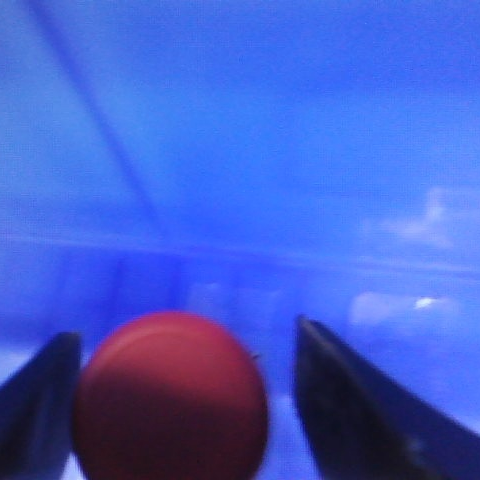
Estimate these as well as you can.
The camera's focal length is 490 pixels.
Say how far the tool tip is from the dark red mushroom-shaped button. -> 0.9 inches
